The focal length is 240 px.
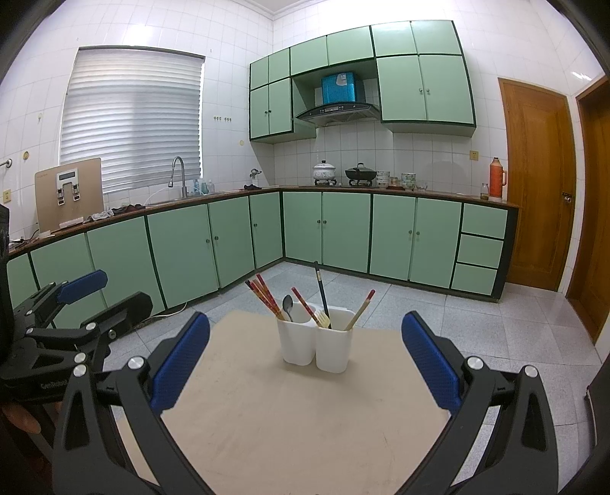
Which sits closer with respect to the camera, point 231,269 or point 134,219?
point 134,219

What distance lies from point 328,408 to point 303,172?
8.679 ft

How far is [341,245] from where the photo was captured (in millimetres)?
2078

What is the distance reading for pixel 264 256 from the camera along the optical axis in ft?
7.368

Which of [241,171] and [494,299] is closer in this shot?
[494,299]

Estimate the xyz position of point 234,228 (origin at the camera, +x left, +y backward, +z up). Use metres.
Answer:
(0.585, -1.856, 0.170)

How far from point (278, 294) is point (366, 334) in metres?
1.334

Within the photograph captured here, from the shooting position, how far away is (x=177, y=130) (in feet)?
5.729

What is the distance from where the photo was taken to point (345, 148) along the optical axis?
2.331m

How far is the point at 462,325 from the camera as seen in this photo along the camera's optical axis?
4.044ft

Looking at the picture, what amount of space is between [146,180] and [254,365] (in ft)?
6.241

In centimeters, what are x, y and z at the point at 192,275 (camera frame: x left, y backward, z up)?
(83.8, -157.9, -19.2)

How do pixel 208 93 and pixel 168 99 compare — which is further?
pixel 208 93

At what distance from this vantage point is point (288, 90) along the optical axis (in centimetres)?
201.1

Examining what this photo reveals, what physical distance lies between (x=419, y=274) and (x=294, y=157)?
1.969 meters

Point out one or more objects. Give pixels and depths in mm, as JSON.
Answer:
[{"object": "white two-compartment plastic utensil holder", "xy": [320, 347], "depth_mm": 425}, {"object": "beige table", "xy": [297, 419], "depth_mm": 327}]

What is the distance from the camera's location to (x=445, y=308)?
4.790ft

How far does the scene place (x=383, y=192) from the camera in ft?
5.668
